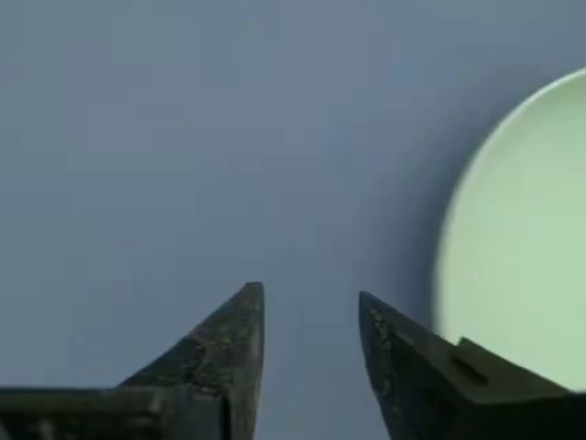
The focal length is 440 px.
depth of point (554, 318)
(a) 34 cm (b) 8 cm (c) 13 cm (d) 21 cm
(d) 21 cm
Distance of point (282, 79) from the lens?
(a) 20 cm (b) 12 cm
(a) 20 cm
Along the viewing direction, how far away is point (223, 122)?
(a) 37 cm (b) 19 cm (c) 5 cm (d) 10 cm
(b) 19 cm
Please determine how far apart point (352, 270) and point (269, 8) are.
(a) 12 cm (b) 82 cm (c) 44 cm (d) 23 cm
(a) 12 cm
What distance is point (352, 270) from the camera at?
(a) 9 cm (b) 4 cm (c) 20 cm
(c) 20 cm
